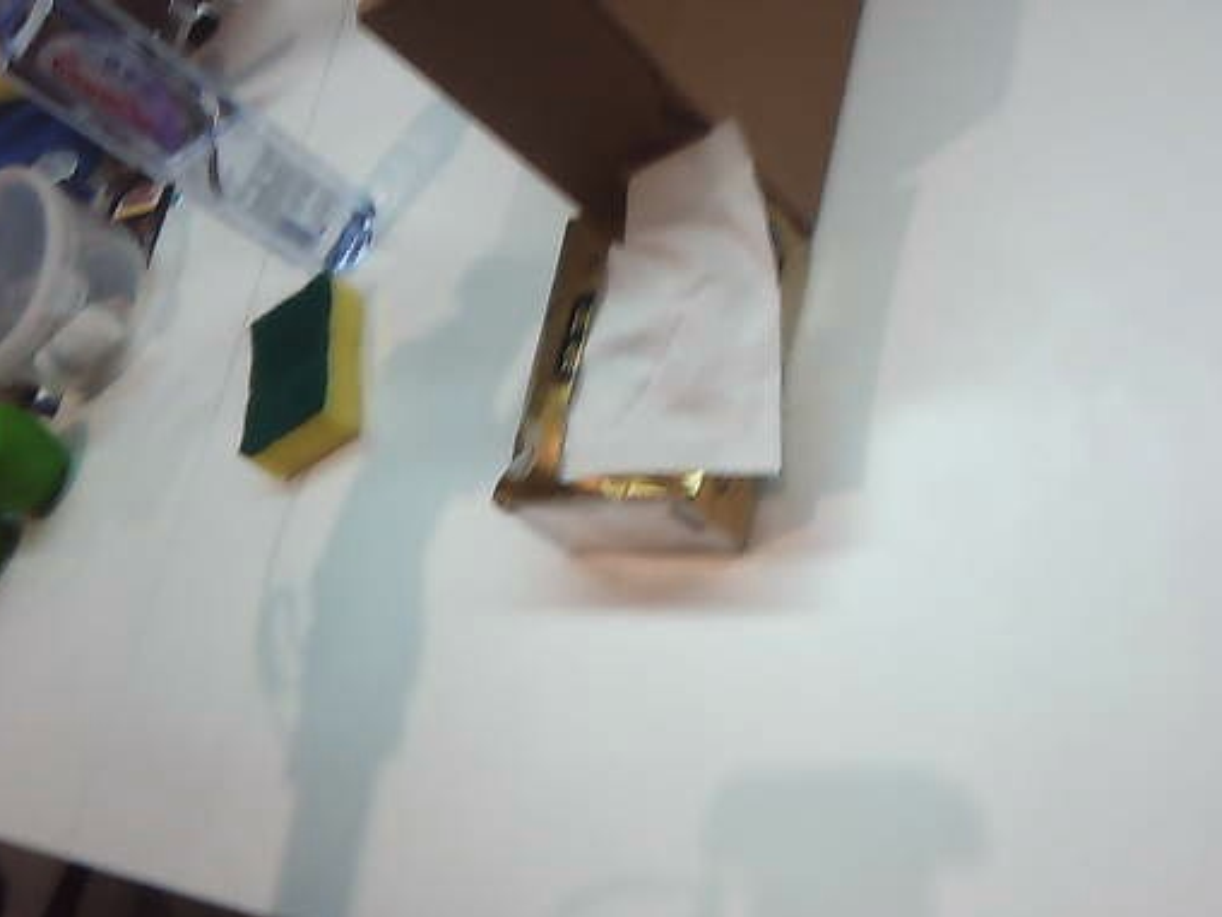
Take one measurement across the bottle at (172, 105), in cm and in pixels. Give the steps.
Physical span ≈ 6.5 cm
Endpoints: (129, 164), (200, 69)
Apparent span = sqrt((200 - 129)^2 + (164 - 69)^2) = 119 px
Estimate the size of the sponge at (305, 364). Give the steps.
Physical span ≈ 11.7 cm
Endpoints: (297, 471), (313, 279)
Apparent span = sqrt((313 - 297)^2 + (471 - 279)^2) = 193 px
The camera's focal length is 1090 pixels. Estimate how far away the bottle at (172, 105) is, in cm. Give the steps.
Depth = focal length * physical span / apparent span = 1090 * 6.5 / 119 = 59.5 cm
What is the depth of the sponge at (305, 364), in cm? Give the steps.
Depth = focal length * physical span / apparent span = 1090 * 11.7 / 193 = 66.1 cm
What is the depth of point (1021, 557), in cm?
36.7
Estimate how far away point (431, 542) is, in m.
0.558
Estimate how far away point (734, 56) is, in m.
0.418
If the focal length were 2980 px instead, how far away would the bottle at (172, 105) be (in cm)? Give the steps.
Depth = focal length * physical span / apparent span = 2980 * 6.5 / 119 = 162.8 cm
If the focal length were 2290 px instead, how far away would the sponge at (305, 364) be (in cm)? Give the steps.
Depth = focal length * physical span / apparent span = 2290 * 11.7 / 193 = 138.8 cm
